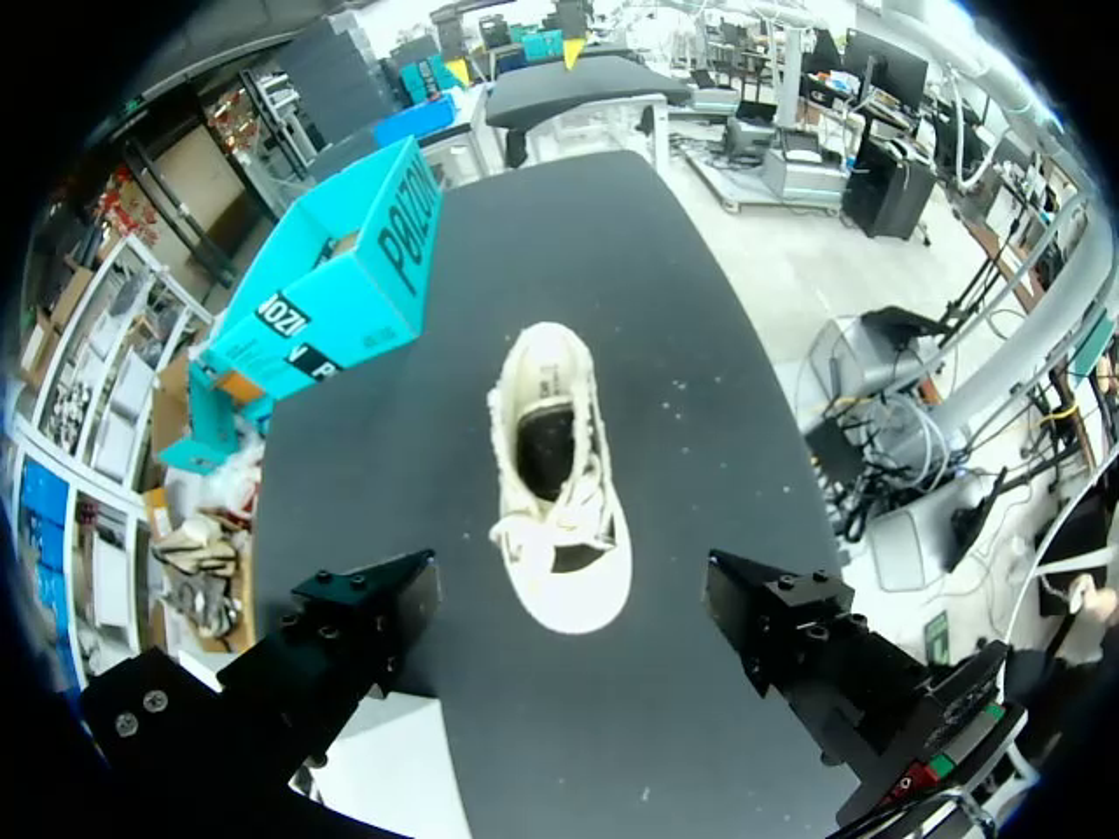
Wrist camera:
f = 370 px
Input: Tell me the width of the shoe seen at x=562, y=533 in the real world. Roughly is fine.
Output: around 8 centimeters
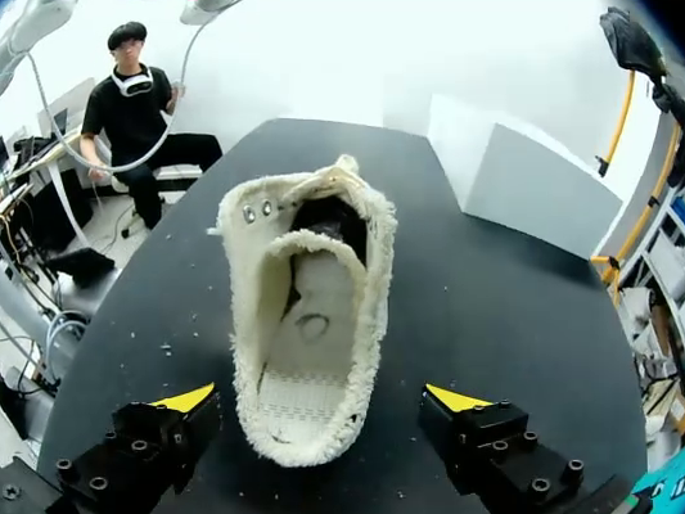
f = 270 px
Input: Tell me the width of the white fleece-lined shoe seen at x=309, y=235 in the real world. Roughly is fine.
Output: around 8 centimeters
